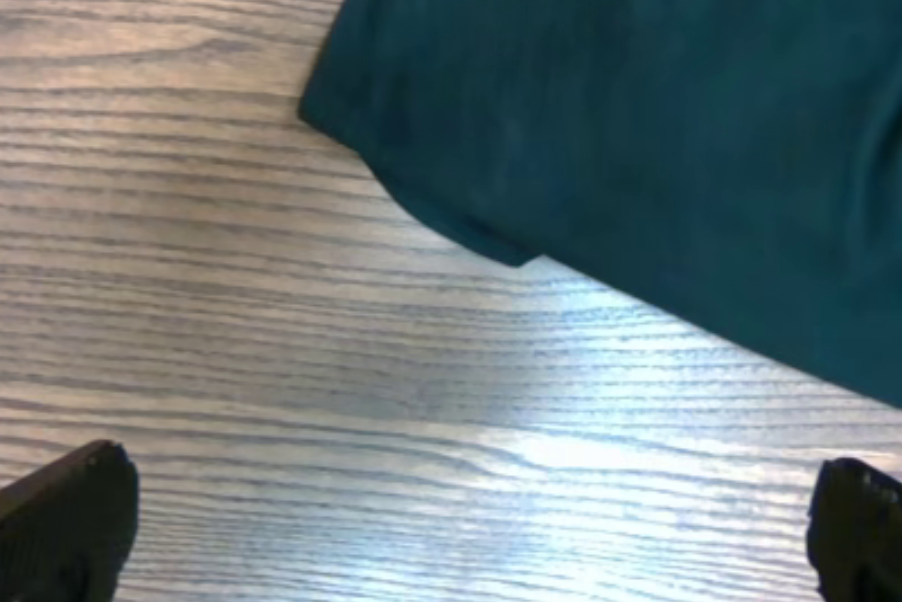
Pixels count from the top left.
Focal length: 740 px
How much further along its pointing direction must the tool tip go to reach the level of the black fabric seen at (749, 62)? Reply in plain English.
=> About 6.9 inches, forward only.
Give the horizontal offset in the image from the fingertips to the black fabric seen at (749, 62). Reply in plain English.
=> 3.6 inches to the right, more or less.
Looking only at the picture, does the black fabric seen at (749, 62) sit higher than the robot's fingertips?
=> Yes.
